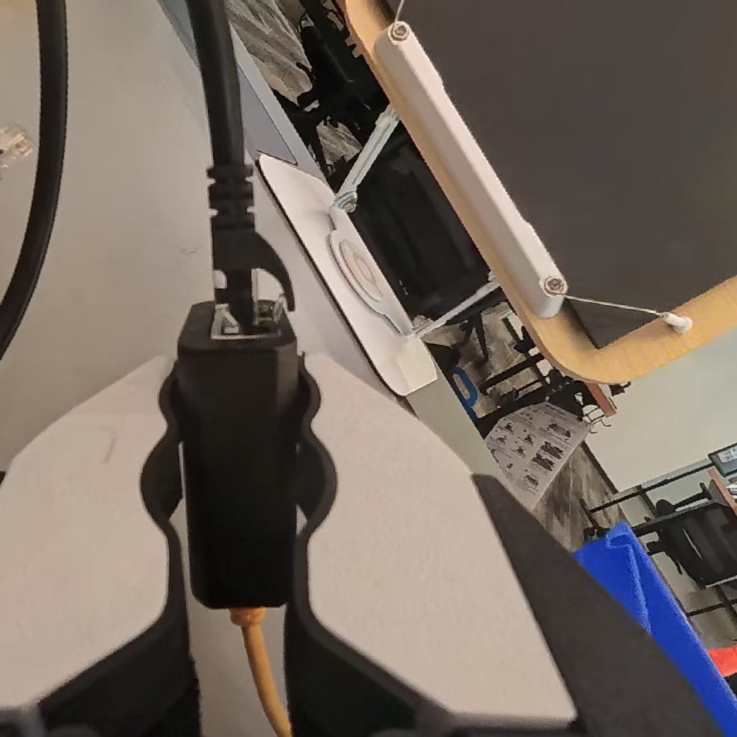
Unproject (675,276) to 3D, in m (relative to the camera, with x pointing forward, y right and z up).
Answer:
(0.442, 0.181, 0.054)

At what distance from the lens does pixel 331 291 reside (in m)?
0.48

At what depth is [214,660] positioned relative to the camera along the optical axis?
0.624ft

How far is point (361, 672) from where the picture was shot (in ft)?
0.21

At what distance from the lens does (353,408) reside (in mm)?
110

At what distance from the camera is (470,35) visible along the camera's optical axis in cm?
44.4

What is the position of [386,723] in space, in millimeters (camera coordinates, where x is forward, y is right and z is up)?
(66, 1, -38)

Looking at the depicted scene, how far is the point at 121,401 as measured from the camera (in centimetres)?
10.2

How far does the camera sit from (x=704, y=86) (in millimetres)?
478

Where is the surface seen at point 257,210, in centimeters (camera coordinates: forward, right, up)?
(44.9, -8.5, 11.2)

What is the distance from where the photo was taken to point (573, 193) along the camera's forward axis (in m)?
0.44

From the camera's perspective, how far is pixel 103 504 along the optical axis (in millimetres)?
80
